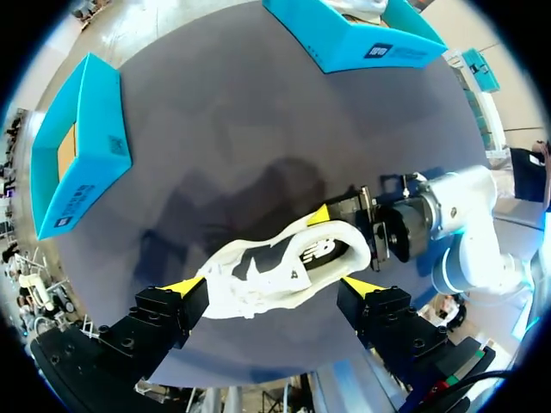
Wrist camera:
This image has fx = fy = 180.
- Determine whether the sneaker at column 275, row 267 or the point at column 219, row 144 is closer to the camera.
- The sneaker at column 275, row 267.
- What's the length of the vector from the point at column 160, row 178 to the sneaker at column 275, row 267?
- 9.7 inches.
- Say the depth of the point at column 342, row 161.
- 11.3 inches.
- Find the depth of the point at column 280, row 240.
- 10.9 inches.
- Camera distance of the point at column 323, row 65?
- 9.8 inches.
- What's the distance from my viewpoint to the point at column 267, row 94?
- 10.5 inches.
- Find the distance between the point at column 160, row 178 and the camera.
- 10.8 inches.
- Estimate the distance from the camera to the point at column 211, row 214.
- 11.3 inches.
